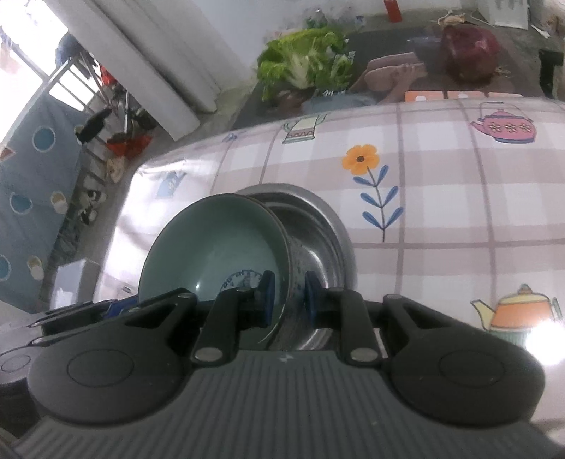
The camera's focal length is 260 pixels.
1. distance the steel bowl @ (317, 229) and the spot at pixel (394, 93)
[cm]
~29 cm
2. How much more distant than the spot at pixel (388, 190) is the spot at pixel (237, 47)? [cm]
112 cm behind.
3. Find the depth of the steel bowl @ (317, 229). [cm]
The depth is 17 cm.
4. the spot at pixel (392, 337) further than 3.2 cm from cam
yes
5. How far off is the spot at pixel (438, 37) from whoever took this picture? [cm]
35 cm.
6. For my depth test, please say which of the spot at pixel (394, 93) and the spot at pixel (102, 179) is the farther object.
The spot at pixel (102, 179) is further.
